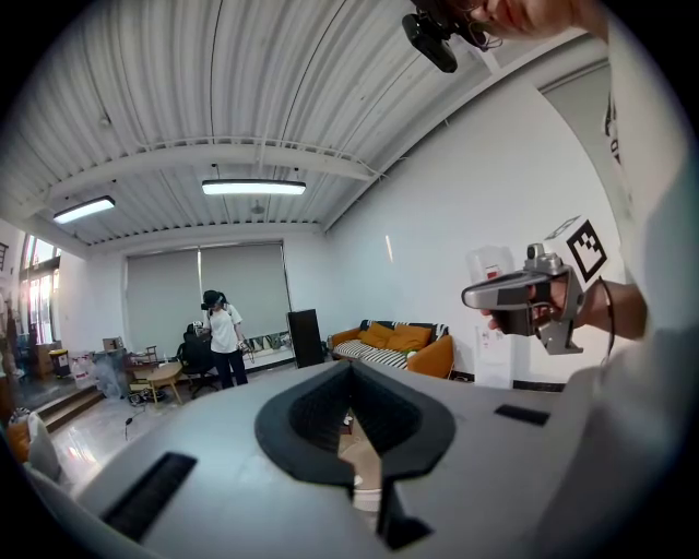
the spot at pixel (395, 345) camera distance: 2.00 m
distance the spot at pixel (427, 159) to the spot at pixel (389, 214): 0.91 m
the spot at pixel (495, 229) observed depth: 1.20 m
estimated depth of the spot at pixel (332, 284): 3.92 m
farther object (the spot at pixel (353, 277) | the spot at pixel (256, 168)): the spot at pixel (353, 277)
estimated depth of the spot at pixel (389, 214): 2.31 m
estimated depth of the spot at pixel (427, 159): 1.64 m
